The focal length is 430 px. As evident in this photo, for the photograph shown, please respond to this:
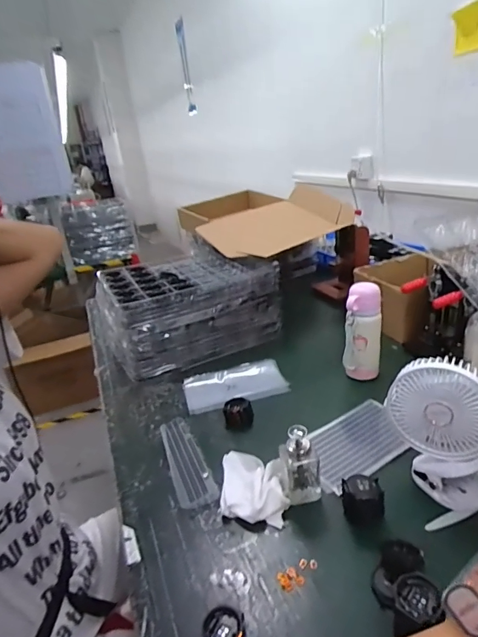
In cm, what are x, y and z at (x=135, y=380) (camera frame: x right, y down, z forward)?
(-25.9, 15.5, 107.2)

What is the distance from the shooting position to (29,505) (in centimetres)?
59.1

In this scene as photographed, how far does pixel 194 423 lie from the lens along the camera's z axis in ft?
2.832

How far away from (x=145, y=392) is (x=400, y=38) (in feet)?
4.599

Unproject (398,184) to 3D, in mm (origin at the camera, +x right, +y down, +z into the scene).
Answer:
(603, -507, 1626)

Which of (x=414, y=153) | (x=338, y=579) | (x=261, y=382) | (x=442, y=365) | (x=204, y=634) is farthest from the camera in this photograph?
(x=414, y=153)

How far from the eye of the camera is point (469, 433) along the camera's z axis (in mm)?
621

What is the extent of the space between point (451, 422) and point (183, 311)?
640 millimetres

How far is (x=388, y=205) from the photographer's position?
168.3 cm

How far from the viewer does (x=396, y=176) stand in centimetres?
162.1

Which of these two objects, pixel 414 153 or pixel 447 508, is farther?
pixel 414 153

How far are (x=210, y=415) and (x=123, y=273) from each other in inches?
23.56

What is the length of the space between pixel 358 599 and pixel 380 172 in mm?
1517

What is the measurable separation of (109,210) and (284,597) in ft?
8.255

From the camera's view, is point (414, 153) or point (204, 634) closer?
point (204, 634)

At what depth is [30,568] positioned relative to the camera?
23.28 inches

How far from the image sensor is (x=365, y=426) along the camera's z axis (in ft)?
2.627

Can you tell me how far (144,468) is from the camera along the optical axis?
761mm

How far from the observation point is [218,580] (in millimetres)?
556

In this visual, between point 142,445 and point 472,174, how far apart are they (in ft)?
4.517

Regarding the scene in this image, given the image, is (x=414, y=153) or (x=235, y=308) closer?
(x=235, y=308)

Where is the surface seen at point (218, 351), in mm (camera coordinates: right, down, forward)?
(-53, 88, 1136)

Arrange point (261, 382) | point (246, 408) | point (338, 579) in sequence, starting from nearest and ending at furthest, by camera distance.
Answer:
point (338, 579), point (246, 408), point (261, 382)
